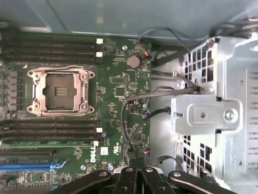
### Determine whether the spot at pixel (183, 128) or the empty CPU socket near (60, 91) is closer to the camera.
It's the spot at pixel (183, 128).

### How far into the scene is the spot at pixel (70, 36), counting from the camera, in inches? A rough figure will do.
Depth: 10 inches.

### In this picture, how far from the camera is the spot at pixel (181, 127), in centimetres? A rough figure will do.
Somewhere near 19 centimetres.

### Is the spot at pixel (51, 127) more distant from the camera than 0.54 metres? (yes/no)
no

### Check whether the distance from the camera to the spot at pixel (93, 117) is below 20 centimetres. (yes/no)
no

